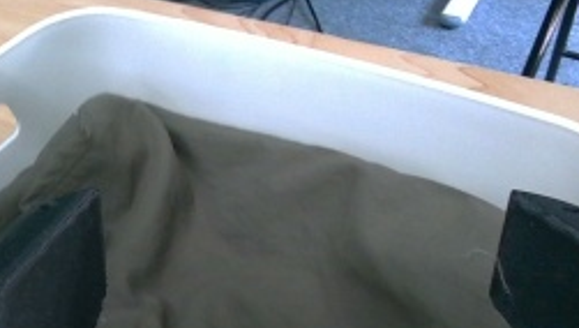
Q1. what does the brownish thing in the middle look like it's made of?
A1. fabric

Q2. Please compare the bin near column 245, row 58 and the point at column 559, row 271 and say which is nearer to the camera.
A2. the point at column 559, row 271

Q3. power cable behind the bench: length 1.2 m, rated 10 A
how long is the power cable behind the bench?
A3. The power cable is 1.2 m long.

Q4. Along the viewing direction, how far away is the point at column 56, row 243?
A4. 7.1 cm

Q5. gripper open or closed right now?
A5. open

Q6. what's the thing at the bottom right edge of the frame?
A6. a dark gripper finger

